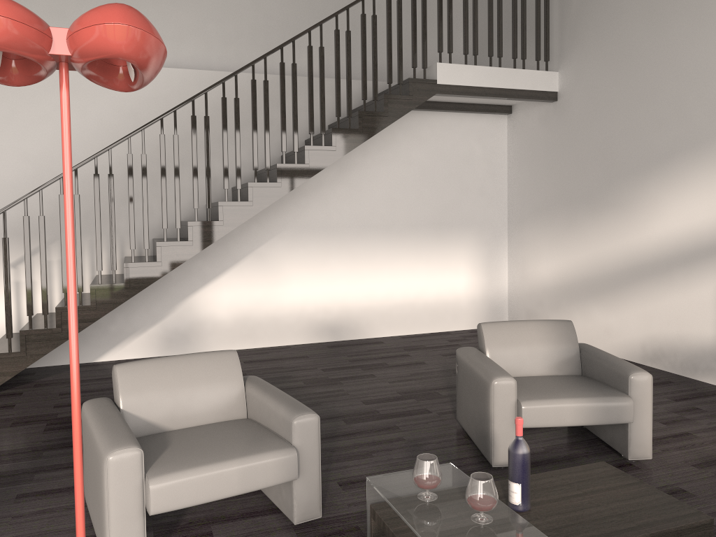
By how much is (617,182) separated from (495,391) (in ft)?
11.5

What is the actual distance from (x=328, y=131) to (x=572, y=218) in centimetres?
281

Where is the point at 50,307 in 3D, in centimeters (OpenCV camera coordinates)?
(-304, 62, 612)

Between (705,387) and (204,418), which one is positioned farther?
(705,387)

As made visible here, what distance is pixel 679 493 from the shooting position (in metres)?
3.16

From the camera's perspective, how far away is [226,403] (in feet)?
10.7

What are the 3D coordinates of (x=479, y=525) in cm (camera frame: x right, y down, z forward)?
(43, 98, 217)

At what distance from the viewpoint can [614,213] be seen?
6.13 meters

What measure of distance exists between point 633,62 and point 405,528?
200 inches

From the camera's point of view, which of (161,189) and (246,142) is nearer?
(161,189)

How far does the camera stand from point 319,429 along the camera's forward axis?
288 cm

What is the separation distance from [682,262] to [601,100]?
6.11ft

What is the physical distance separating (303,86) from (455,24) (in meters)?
2.93

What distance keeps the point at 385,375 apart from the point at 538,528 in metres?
3.29

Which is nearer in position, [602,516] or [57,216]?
[602,516]

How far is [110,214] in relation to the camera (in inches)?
211

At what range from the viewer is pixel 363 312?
23.8 ft

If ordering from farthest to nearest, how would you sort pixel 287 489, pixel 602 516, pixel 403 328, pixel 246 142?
pixel 403 328
pixel 246 142
pixel 287 489
pixel 602 516

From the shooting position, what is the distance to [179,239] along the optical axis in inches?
219

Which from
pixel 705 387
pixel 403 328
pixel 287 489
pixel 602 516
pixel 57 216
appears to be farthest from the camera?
pixel 403 328

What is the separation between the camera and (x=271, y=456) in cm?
270

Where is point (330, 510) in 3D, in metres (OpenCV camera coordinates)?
(-0.14, 1.30, 3.04)

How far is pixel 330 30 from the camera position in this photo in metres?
8.03
